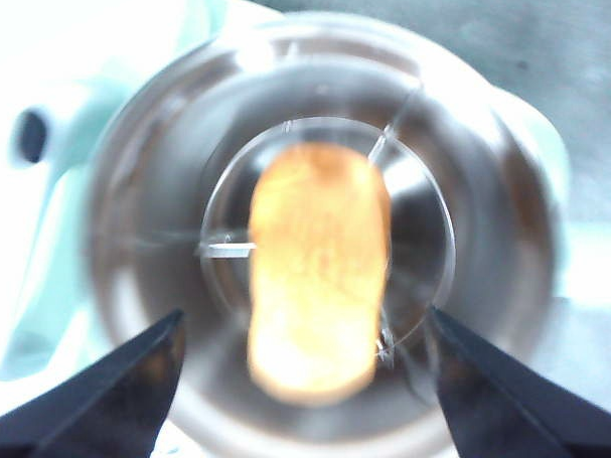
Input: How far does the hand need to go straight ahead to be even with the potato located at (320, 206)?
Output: Approximately 4.2cm.
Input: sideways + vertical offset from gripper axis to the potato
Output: Right by 0.4cm; up by 1.9cm.
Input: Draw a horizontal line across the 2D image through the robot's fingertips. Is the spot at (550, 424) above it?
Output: No.
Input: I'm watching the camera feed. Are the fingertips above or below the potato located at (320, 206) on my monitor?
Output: Below.
